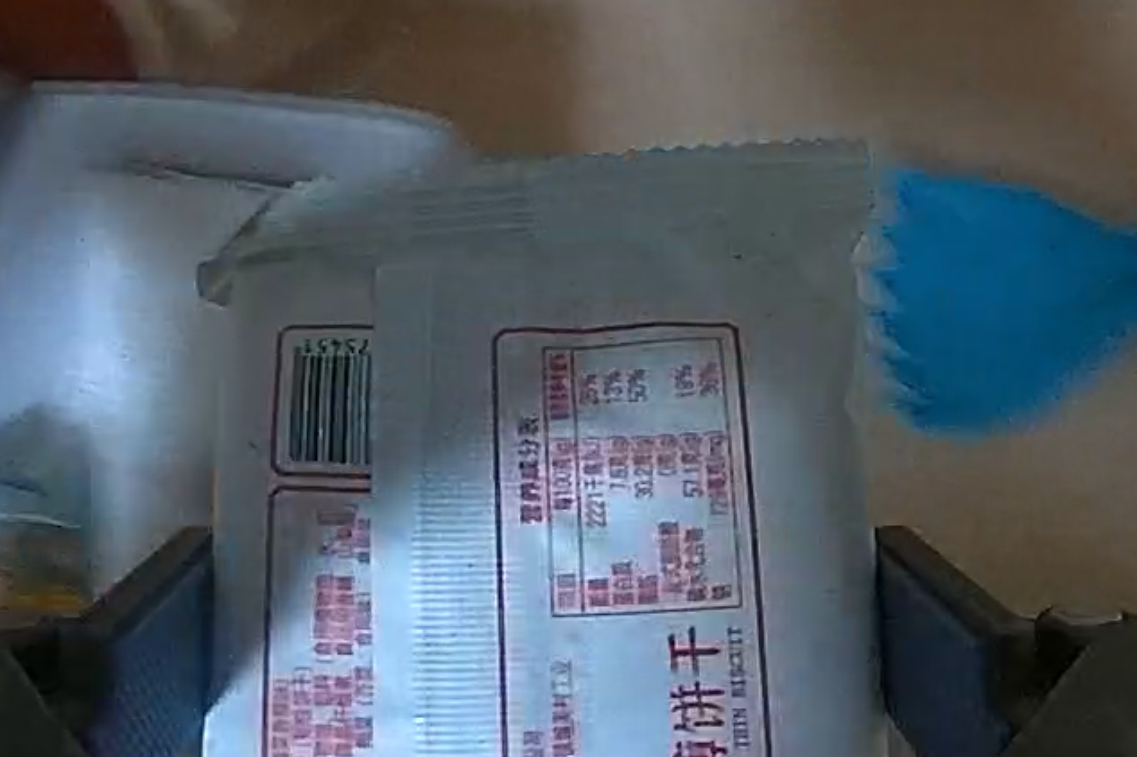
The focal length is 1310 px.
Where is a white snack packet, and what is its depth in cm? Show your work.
Position in the image: (546, 619)
Endpoints: (217, 548), (870, 548)
Size in pixels = 870 - 217 = 653 px
True size ≈ 5.8 cm
Distance = focal length · true size / size in pixels = 1310 · 5.8 / 653 = 11.6 cm
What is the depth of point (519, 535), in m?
0.109
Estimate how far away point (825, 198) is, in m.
0.118
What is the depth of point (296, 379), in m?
0.118
